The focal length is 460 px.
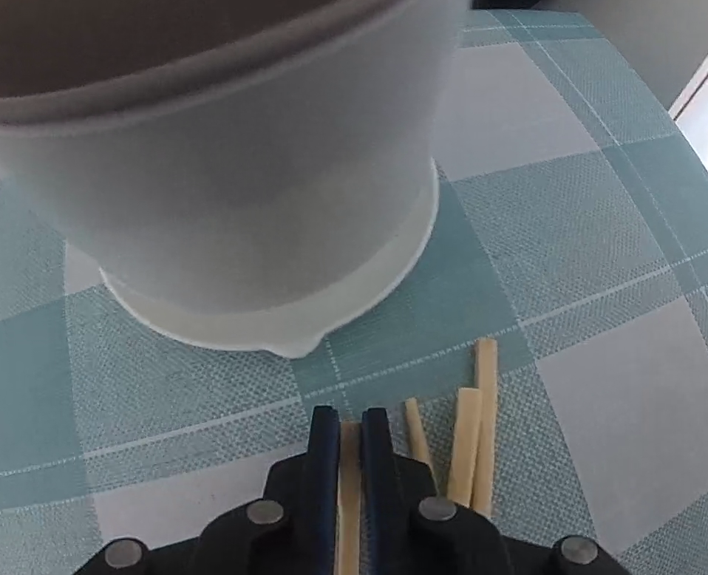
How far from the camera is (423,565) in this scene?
0.210ft

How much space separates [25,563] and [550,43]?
33.1 cm

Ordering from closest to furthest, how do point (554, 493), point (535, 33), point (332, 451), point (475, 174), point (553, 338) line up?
point (332, 451) → point (554, 493) → point (553, 338) → point (475, 174) → point (535, 33)

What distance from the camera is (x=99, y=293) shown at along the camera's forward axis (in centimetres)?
14.2

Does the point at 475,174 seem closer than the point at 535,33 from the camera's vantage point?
Yes

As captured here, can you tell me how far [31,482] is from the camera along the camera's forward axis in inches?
4.41

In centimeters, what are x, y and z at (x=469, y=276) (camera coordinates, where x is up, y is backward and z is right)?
(0.4, -14.5, 3.8)

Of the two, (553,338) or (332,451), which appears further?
(553,338)

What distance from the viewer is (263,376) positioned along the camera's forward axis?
5.19 inches

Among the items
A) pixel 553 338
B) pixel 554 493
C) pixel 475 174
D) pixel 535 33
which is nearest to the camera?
pixel 554 493

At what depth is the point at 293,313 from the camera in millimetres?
136

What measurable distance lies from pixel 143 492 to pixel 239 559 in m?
0.074

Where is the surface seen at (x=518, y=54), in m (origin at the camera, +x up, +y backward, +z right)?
(0.120, -0.200, 0.084)

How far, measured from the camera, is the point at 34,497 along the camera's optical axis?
0.110 meters

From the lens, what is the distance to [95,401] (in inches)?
4.94

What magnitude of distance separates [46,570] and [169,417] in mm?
72

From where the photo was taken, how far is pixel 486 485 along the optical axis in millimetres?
114

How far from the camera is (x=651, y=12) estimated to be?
0.256 meters

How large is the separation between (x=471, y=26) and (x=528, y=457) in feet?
0.688

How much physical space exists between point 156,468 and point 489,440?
9.8 cm

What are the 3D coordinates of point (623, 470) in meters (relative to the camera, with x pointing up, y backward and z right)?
(-0.057, -0.118, 0.086)

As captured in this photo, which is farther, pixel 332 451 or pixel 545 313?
pixel 545 313
